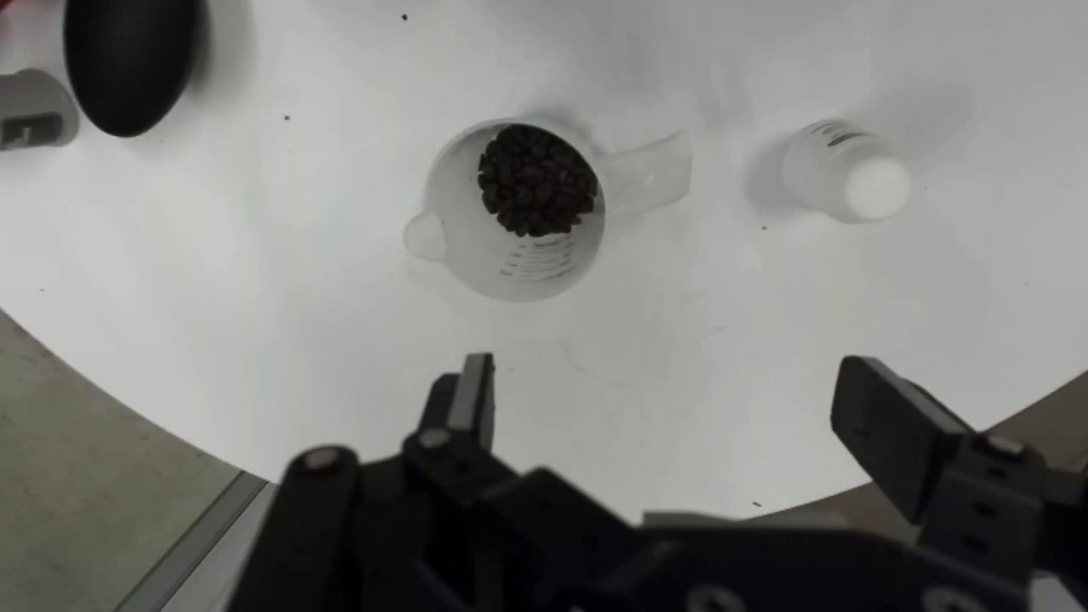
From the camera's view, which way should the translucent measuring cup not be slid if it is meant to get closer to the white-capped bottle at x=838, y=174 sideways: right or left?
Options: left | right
left
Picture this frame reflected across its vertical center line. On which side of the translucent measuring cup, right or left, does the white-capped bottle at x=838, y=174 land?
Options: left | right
left
